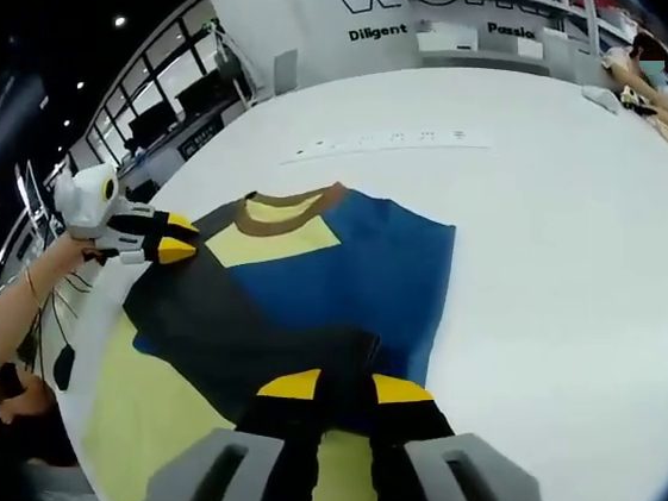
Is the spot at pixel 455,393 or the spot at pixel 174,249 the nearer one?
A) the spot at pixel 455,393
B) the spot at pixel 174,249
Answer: A
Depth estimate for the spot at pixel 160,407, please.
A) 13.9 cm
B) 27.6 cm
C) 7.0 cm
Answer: A
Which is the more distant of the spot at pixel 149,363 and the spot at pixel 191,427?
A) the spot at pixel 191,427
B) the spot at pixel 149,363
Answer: B
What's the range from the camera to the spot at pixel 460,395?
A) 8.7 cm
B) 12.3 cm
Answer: B
